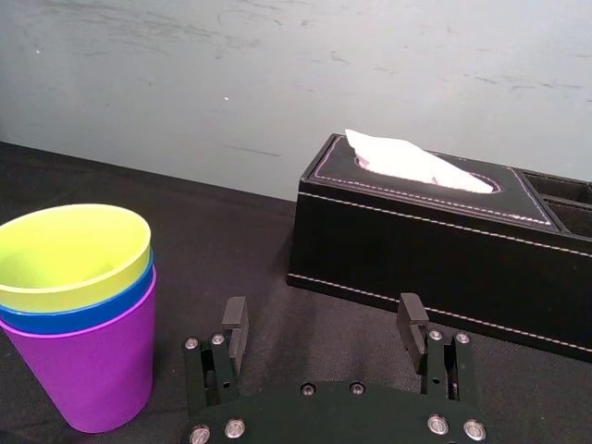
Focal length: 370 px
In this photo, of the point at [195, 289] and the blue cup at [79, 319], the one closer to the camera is the blue cup at [79, 319].
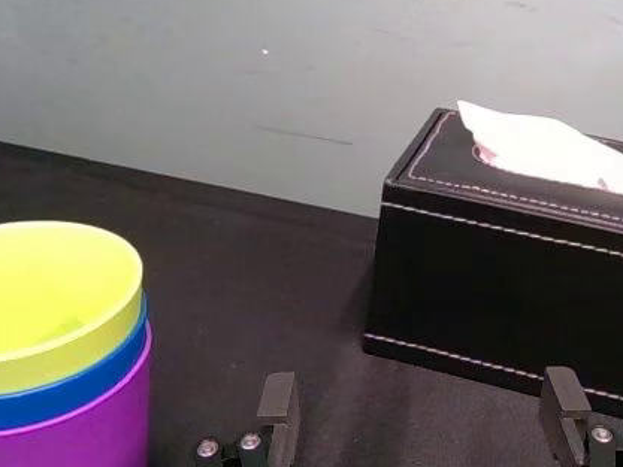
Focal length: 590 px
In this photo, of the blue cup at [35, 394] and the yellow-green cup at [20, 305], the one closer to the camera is the blue cup.
